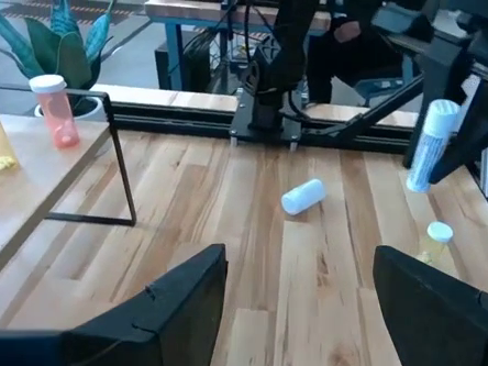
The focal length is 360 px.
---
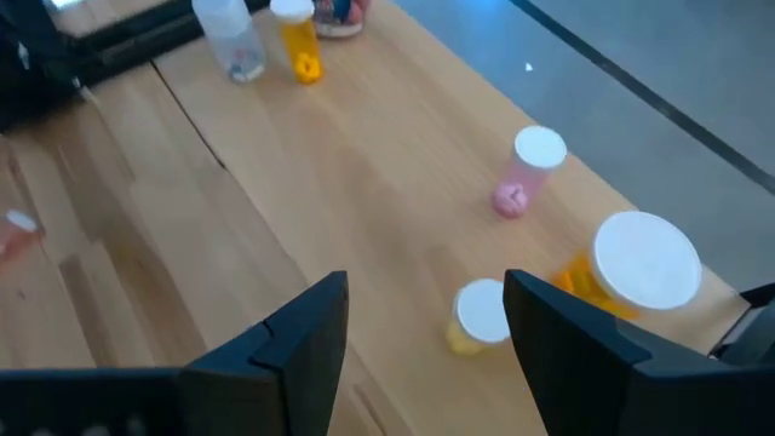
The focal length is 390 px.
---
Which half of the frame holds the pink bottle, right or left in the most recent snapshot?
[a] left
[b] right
[b] right
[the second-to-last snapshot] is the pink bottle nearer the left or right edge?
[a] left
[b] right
[a] left
